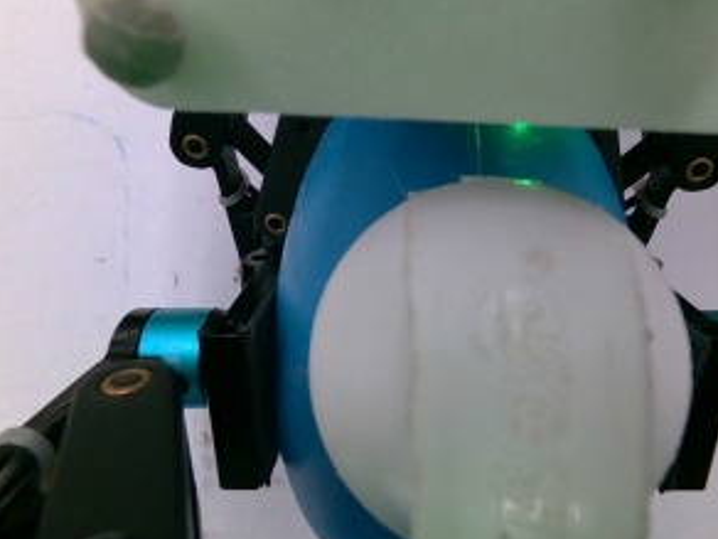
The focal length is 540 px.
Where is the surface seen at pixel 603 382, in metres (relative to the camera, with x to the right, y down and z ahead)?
(0.024, 0.011, 0.051)

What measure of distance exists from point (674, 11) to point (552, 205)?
0.082 ft

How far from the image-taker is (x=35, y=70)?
29.1cm

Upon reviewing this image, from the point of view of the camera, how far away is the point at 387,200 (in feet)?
0.254

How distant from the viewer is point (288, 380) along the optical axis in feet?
0.286

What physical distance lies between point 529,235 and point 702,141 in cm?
11.6

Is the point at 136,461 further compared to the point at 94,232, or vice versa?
the point at 94,232

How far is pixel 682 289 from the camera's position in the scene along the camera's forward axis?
245mm

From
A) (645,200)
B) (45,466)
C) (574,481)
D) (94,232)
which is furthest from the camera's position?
(94,232)

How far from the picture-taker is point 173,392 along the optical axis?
72mm

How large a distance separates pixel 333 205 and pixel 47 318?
0.248 m

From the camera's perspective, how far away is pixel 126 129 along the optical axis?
284 mm

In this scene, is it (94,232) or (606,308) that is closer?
(606,308)

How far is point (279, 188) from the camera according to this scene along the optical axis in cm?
17.1

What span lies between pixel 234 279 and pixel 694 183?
20.2 cm

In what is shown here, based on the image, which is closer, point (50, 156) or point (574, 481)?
point (574, 481)

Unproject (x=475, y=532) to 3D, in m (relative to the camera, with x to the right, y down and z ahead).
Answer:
(0.011, 0.025, 0.050)

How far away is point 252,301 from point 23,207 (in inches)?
9.74

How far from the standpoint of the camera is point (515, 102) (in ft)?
0.164

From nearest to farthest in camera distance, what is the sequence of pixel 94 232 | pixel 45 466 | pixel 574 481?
1. pixel 574 481
2. pixel 45 466
3. pixel 94 232

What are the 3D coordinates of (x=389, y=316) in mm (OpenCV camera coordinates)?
(4, 5, 60)

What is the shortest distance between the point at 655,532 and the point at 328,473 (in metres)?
0.230

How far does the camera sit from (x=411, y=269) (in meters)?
0.059
